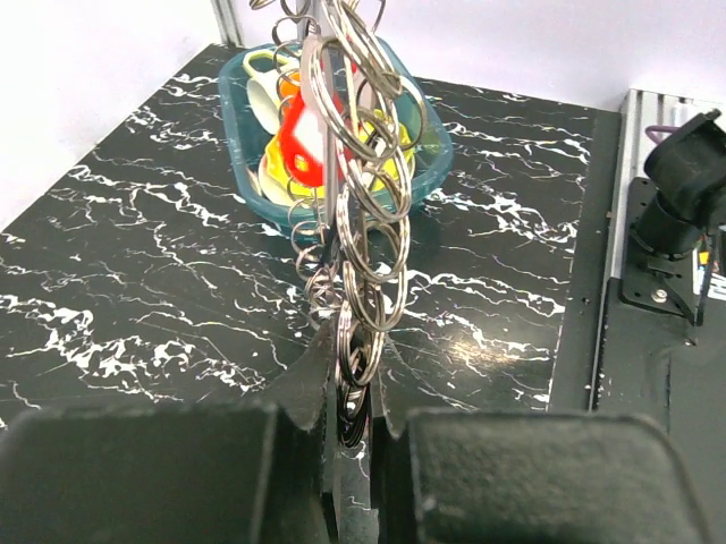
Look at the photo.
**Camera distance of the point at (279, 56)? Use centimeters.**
64.2

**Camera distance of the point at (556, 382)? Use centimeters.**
43.3

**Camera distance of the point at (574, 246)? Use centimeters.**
52.2

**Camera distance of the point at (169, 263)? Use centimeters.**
53.5

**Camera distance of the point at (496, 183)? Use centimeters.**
58.6

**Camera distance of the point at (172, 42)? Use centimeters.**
76.2

